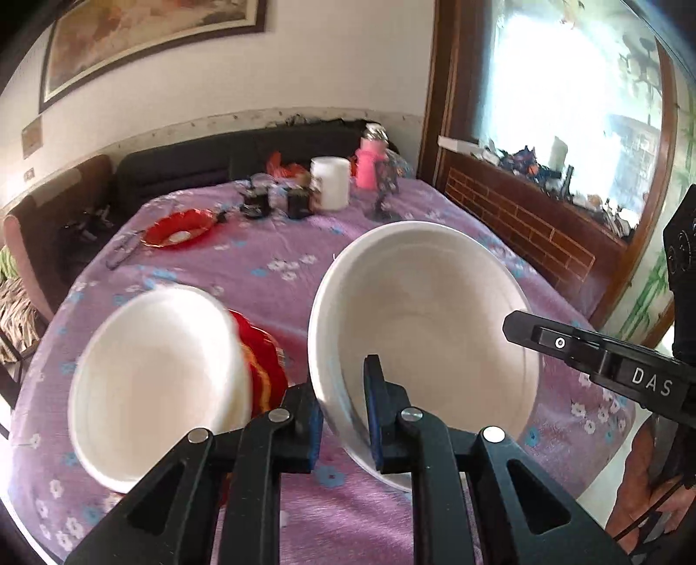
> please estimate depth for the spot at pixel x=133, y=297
~31.0 cm
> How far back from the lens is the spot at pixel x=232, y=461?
~6.1 cm
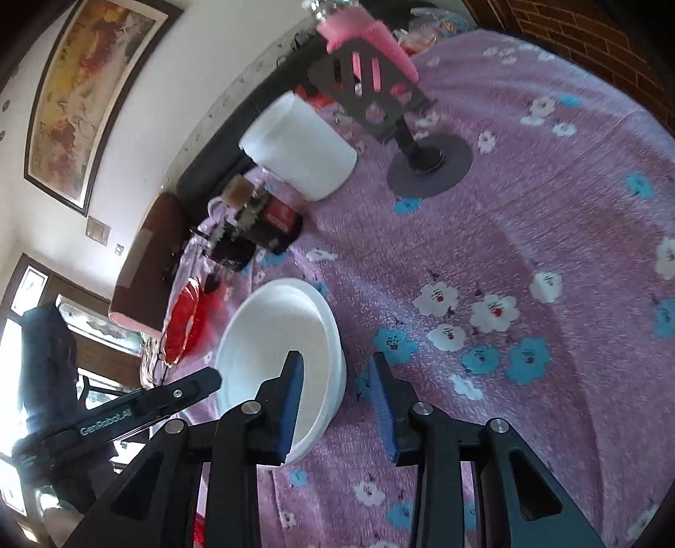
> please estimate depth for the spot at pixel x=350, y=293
~19.8 cm
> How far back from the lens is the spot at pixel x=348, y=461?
~14.6 cm
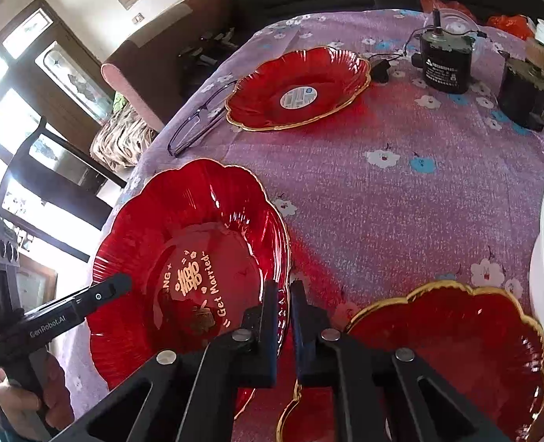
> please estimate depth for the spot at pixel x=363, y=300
~12.8 cm
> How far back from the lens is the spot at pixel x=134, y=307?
~17.6 cm
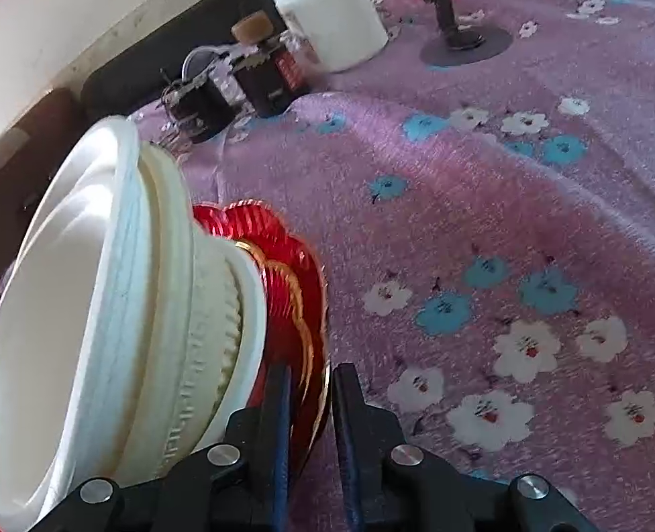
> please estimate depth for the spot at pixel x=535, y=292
~14.6 cm
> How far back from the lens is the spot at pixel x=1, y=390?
~13.3 cm
